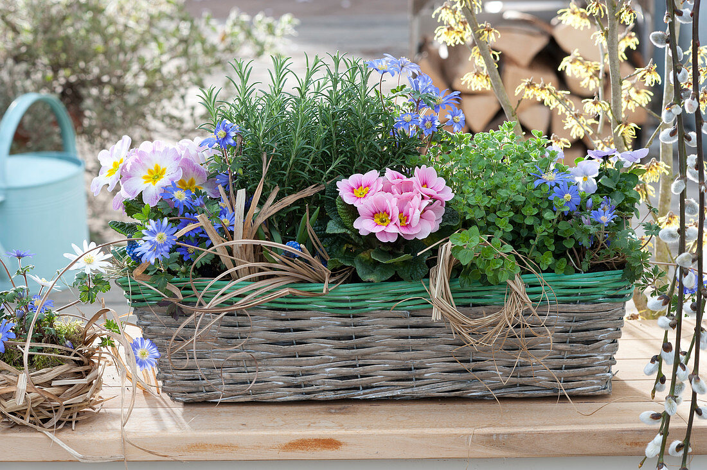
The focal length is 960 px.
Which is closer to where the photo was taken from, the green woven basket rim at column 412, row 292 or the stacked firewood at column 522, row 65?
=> The green woven basket rim
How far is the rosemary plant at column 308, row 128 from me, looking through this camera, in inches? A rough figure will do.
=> 37in
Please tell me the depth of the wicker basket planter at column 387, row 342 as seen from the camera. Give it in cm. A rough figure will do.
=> 91cm
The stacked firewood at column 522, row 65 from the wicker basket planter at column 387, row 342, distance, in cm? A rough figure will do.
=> 130cm
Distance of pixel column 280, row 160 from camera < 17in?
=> No
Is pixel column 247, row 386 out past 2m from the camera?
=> No
